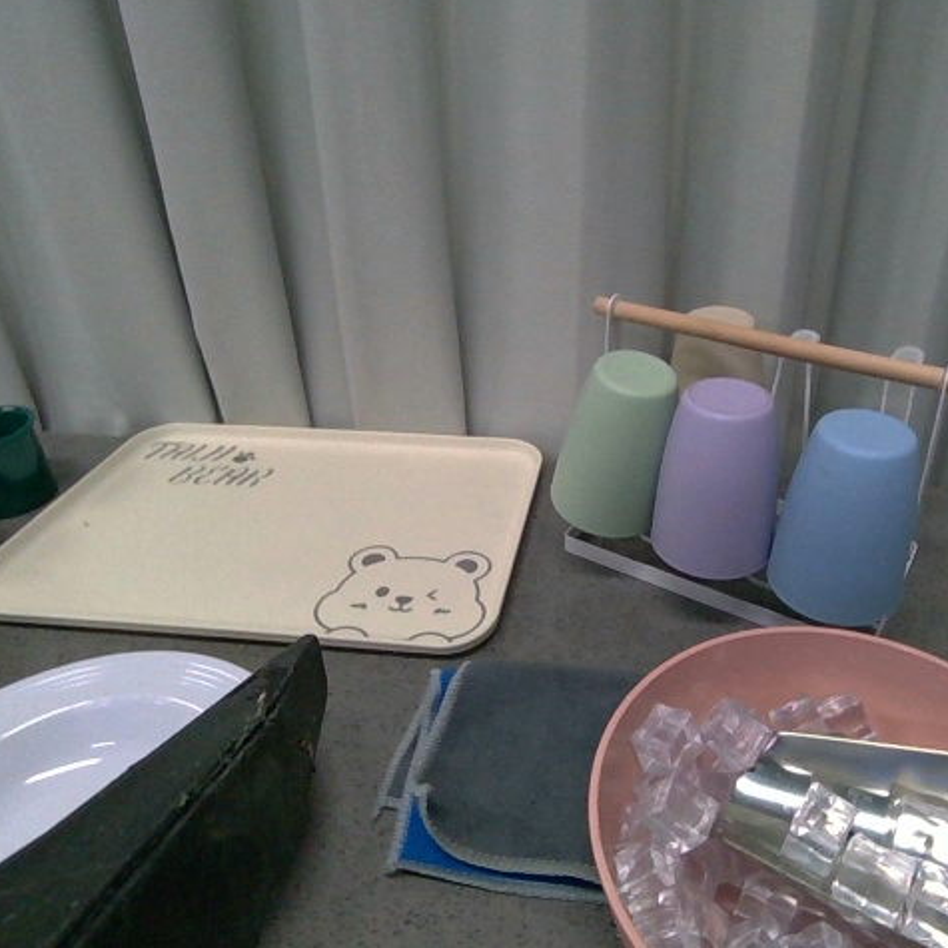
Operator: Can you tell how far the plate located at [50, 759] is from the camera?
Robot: 0.416 m
